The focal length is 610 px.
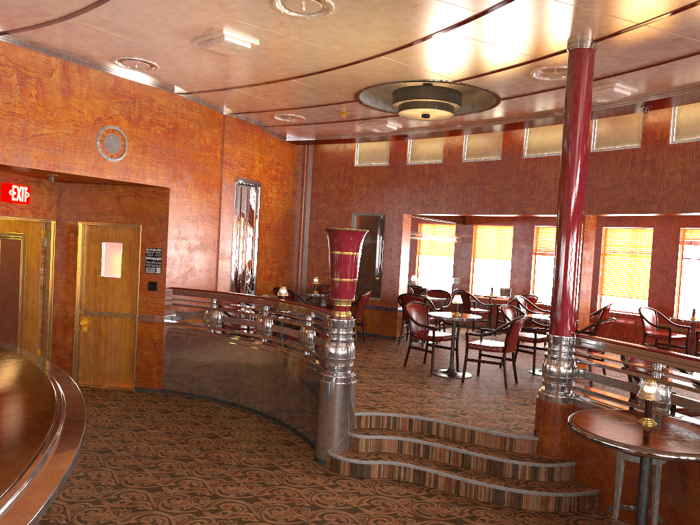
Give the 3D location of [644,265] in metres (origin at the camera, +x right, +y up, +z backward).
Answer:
(4.83, 0.09, -9.92)

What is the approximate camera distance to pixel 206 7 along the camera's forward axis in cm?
456

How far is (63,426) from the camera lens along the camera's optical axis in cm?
263

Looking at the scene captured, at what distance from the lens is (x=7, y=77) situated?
5.54m

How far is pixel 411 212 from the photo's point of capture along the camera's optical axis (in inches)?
382

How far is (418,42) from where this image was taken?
5026 mm

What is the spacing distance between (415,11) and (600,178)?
423 cm

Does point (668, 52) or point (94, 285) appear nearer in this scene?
point (668, 52)

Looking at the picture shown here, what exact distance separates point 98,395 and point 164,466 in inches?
97.9

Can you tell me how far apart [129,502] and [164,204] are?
384 centimetres

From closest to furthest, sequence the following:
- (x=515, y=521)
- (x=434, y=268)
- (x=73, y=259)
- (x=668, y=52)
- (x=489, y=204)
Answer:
(x=515, y=521), (x=668, y=52), (x=73, y=259), (x=489, y=204), (x=434, y=268)

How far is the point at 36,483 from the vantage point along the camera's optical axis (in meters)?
2.03

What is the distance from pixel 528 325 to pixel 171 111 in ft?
24.4

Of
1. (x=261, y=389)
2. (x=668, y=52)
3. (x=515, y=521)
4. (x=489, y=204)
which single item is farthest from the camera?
(x=489, y=204)

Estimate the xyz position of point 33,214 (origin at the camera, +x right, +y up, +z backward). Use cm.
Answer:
(-356, 63, -680)

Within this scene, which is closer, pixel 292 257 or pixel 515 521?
pixel 515 521

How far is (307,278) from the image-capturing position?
10739 millimetres

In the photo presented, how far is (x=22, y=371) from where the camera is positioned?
3.51m

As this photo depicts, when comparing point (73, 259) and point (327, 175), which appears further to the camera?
point (327, 175)

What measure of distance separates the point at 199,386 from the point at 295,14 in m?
4.35

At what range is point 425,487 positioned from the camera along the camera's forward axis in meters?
4.81

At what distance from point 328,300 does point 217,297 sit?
3424 mm

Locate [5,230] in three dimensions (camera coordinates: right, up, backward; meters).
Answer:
(-4.10, 0.49, -7.22)
